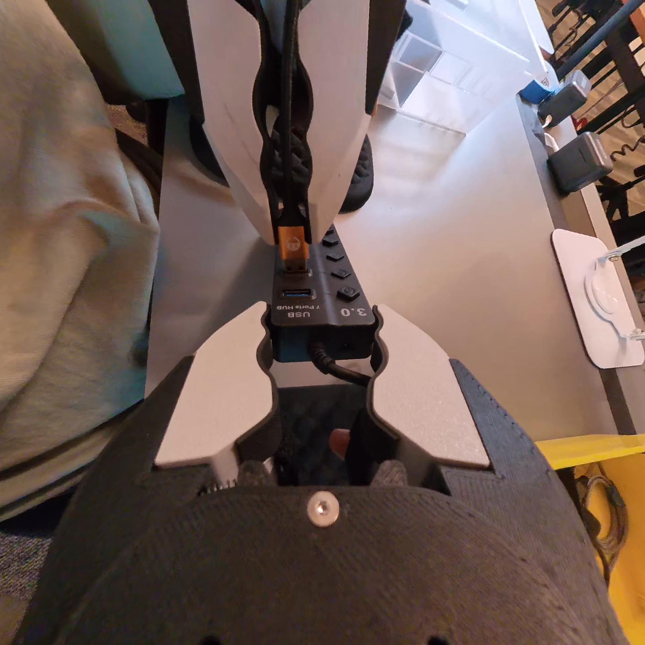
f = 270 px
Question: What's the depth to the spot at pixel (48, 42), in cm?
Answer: 14cm

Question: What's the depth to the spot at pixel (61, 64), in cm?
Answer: 15cm

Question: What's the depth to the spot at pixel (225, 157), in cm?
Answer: 12cm

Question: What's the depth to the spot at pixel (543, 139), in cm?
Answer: 51cm

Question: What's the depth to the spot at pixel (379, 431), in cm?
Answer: 7cm

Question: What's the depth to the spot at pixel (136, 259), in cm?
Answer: 18cm

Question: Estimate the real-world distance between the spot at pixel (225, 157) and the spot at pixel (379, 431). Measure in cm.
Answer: 12cm

